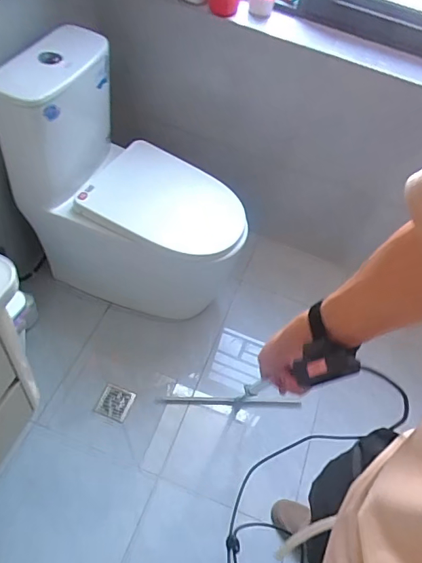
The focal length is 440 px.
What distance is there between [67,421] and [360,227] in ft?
4.890

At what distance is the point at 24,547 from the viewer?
1.165m

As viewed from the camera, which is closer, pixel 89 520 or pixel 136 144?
pixel 89 520

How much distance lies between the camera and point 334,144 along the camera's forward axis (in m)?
1.694

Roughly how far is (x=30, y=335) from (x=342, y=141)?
1.330 metres

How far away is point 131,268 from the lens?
155.7cm

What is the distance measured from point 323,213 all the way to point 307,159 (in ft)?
1.075

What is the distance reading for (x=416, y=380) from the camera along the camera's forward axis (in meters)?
1.420

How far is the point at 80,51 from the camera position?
1124 mm

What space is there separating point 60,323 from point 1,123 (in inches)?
27.33

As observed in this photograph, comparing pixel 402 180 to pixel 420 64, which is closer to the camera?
pixel 420 64

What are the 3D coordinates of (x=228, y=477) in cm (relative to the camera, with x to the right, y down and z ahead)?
(5.3, 59.8, 131.6)

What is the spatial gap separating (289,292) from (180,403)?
0.715m

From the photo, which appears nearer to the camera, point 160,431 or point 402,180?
point 160,431

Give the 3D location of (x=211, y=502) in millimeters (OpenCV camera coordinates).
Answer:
(1, 653, 1274)

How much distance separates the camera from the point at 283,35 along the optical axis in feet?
4.651

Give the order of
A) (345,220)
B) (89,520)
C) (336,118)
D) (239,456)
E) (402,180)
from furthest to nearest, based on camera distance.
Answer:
(345,220) → (402,180) → (336,118) → (239,456) → (89,520)

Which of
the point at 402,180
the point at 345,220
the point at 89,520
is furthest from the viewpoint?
the point at 345,220

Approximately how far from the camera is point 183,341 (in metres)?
1.594

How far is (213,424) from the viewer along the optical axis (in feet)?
4.584

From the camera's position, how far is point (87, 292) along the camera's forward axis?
163.9 centimetres

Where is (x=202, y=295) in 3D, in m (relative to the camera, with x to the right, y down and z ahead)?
(-0.033, 0.055, 1.721)

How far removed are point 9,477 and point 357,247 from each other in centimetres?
168.5
